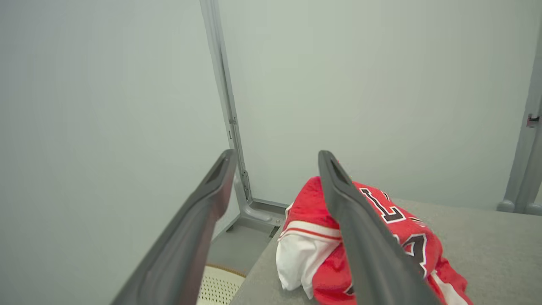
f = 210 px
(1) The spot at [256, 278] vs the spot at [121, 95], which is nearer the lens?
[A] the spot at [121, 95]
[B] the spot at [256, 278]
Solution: B
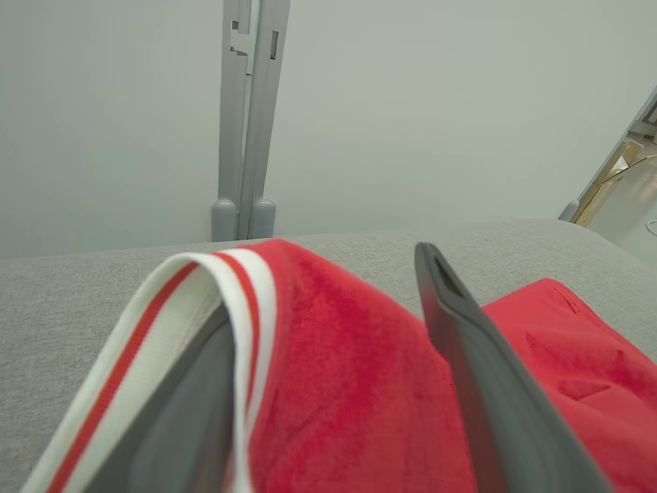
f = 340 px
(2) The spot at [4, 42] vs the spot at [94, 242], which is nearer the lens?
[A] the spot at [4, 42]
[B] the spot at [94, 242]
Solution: A
